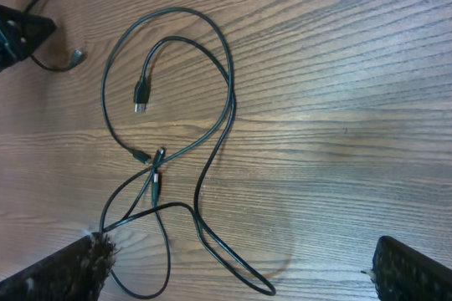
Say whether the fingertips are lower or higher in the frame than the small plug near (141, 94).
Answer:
Lower.
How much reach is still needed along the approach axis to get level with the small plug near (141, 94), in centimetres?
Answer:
Approximately 27.6 centimetres.
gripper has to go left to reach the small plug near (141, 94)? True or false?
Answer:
True.
